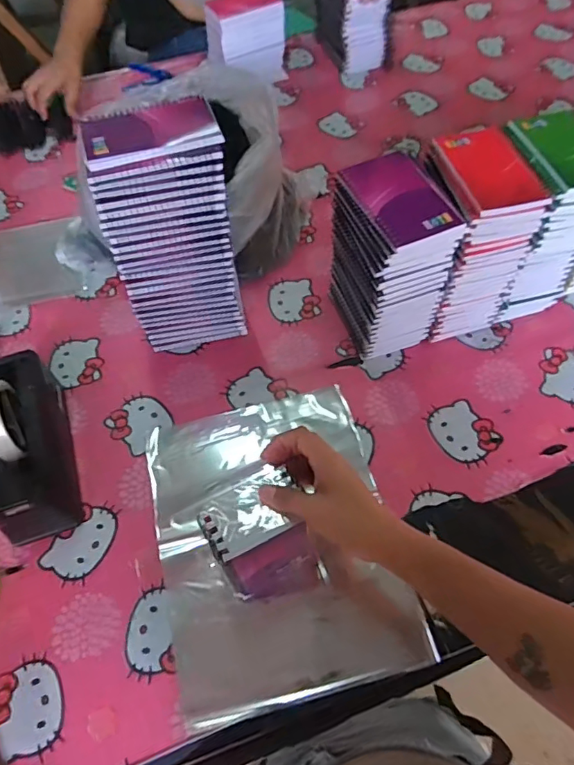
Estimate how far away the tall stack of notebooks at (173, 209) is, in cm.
62.5
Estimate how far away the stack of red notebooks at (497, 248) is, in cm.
65.1
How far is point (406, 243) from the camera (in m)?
0.585
